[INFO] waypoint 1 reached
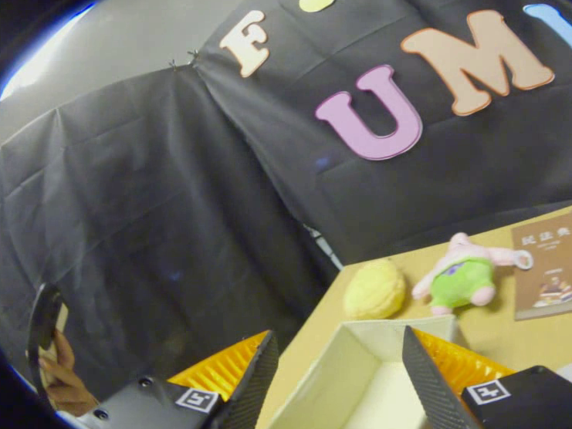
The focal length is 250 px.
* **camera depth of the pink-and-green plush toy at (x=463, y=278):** 35.5cm
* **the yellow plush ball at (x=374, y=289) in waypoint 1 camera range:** 51.7cm
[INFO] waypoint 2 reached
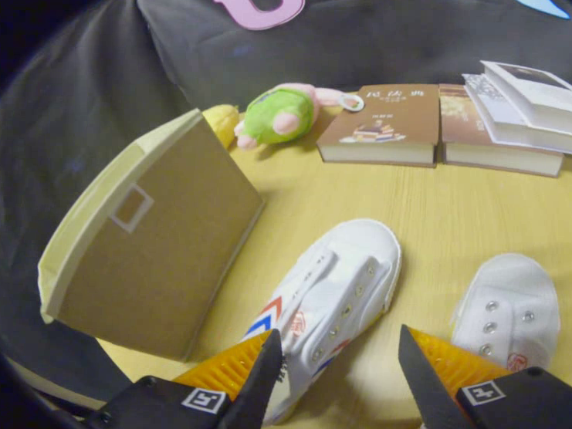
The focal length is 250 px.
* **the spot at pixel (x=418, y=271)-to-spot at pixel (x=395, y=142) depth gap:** 9.3cm
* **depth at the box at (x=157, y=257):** 22.7cm
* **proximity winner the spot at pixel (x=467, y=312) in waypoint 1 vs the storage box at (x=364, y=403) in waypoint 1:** the storage box at (x=364, y=403) in waypoint 1
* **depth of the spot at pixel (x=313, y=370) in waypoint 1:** 29.0cm
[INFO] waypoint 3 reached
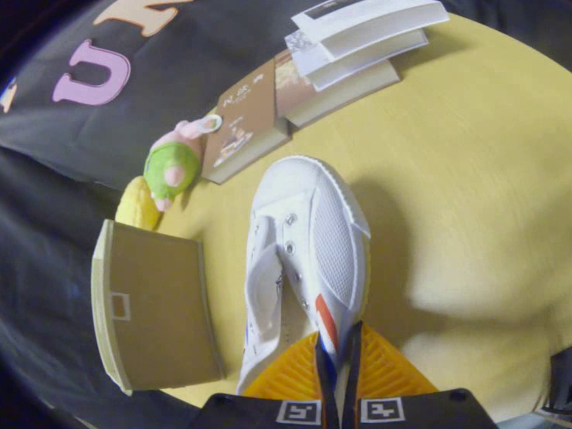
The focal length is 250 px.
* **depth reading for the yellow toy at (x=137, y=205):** 57.3cm
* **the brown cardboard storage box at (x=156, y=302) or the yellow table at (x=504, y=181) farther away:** the brown cardboard storage box
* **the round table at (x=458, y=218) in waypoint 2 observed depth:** 22.0cm
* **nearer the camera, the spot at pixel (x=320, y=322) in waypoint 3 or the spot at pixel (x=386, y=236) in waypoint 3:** the spot at pixel (x=320, y=322) in waypoint 3
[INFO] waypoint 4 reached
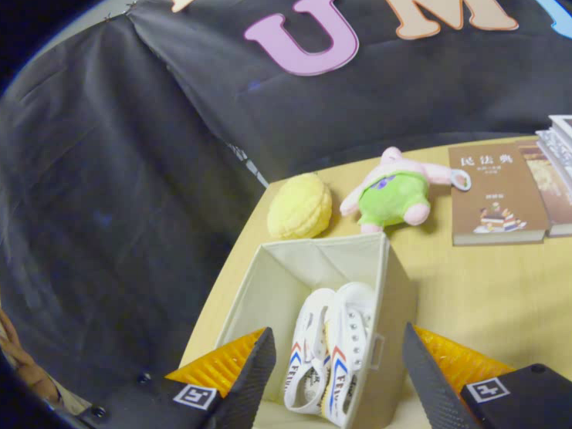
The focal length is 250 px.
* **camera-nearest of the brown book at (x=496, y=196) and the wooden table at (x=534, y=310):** the wooden table
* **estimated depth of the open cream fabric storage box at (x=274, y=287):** 37.1cm
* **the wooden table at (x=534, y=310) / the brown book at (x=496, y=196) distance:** 24.3cm
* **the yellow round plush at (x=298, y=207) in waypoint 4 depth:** 54.1cm
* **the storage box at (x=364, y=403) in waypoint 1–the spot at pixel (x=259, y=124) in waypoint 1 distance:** 108.3cm
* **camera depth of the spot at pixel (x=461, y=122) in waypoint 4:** 58.5cm
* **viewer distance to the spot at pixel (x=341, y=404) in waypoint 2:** 14.9cm
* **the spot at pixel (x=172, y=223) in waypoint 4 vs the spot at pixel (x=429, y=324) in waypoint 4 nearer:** the spot at pixel (x=429, y=324) in waypoint 4
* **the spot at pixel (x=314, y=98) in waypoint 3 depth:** 30.4cm
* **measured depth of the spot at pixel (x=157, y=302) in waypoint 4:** 65.3cm
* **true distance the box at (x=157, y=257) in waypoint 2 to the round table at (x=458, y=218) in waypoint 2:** 31.1cm
